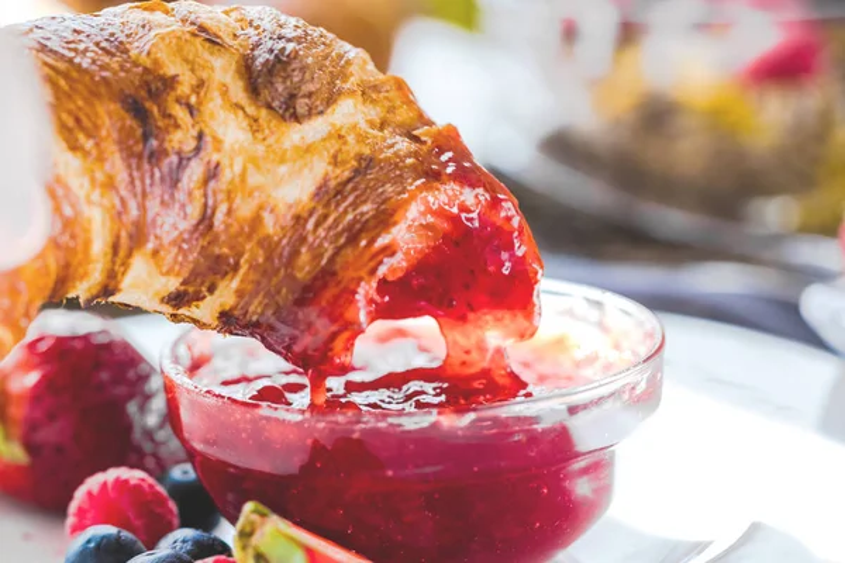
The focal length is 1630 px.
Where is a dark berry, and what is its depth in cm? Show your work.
Position in the image: (190, 498)
Edges: (172, 467), (209, 531)
Size in pixels = √((209 − 172)² + (531 − 467)²) = 74 px
Physical size ≈ 1.3 cm
Distance from the camera = focal length × physical size / size in pixels = 1630 × 1.3 / 74 = 28.6 cm
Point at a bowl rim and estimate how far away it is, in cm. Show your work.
Position in the image: (482, 410)
Edges: (165, 380), (664, 351)
Size in pixels = √((664 − 165)² + (380 − 351)²) = 500 px
Physical size ≈ 7.9 cm
Distance from the camera = focal length × physical size / size in pixels = 1630 × 7.9 / 500 = 25.8 cm
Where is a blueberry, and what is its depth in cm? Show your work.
Position in the image: (195, 543)
Edges: (162, 539), (231, 549)
Size in pixels = √((231 − 162)² + (549 − 539)²) = 70 px
Physical size ≈ 1.1 cm
Distance from the camera = focal length × physical size / size in pixels = 1630 × 1.1 / 70 = 25.6 cm
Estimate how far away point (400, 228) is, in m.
0.235
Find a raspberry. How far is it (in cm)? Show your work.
Position in the image: (123, 505)
Edges: (72, 500), (178, 513)
Size in pixels = √((178 − 72)² + (513 − 500)²) = 107 px
Physical size ≈ 1.8 cm
Distance from the camera = focal length × physical size / size in pixels = 1630 × 1.8 / 107 = 27.4 cm
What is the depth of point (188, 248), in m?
0.232
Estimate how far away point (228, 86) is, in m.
0.232
